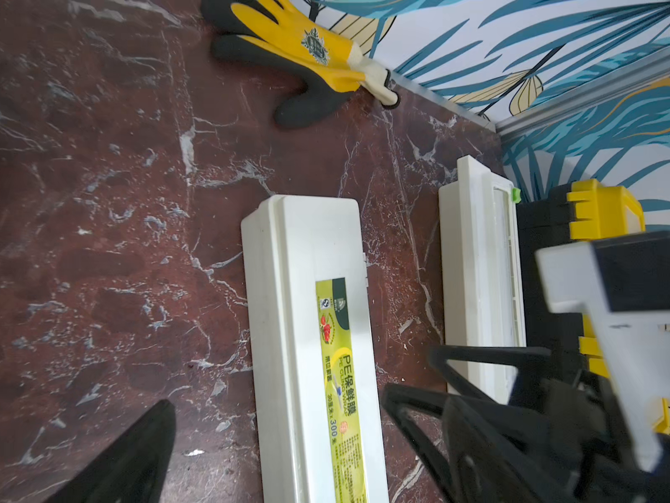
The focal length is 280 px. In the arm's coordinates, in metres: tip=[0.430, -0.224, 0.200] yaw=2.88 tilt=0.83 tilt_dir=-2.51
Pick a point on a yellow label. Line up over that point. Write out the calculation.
Yellow label: at (332, 299)
Spot straight below the gripper: (188, 340)
Error right in the image ≈ 0.082 m
Error up in the image ≈ 0.032 m
Image right, in the arm's axes = (cos(yaw), sin(yaw)) = (cos(2.88), sin(2.88)) = (-0.966, 0.259)
Image up, in the arm's axes = (-sin(yaw), cos(yaw)) = (-0.259, -0.966)
Move = error right × image right + error up × image up = 0.082 × (-0.966, 0.259) + 0.032 × (-0.259, -0.966) = (-0.088, -0.010) m
Target = tip + move = (0.430, -0.224) + (-0.088, -0.010) = (0.342, -0.234) m
Distance to move = √((-0.088)² + (-0.010)²) = 0.089 m
Lined up before the move (within 0.02 m)? 0.089 ≥ 0.02, so no
